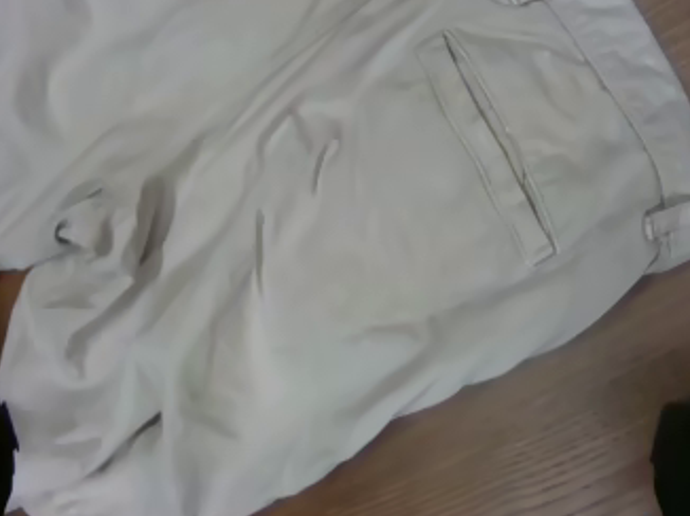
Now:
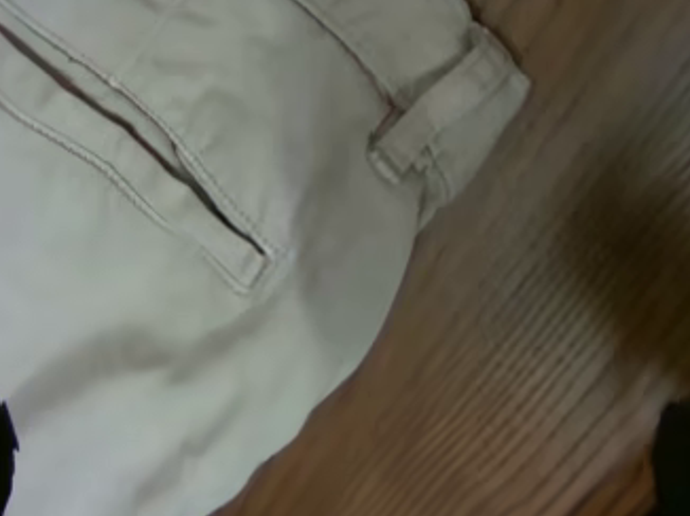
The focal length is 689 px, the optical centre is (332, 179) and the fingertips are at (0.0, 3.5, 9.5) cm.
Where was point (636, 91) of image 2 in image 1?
out of view
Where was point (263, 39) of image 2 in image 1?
[606, 141]
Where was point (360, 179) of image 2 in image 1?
[633, 229]
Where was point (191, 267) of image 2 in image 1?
[503, 241]
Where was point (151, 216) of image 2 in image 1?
[494, 204]
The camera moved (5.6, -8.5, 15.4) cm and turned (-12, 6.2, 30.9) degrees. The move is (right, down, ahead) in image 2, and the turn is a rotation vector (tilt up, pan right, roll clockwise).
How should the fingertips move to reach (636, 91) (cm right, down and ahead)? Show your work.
Match in image 1: out of view, so can't triangulate
Estimated depth ~ 20.4 cm
Right of the camera = (x - centre x) * depth / focal length = (636 - 332) * 20.4 / 689 = 9.0 cm
Down from the camera = (y - centre y) * depth / focal length = (91 - 179) * 20.4 / 689 = -2.6 cm
From the fingertips = (right, down, depth) - fingertips = (9.0, -2.6, 20.4) - (0.0, 3.5, 9.5) = (9.0, -6.1, 10.9) cm
Between the fingers? no
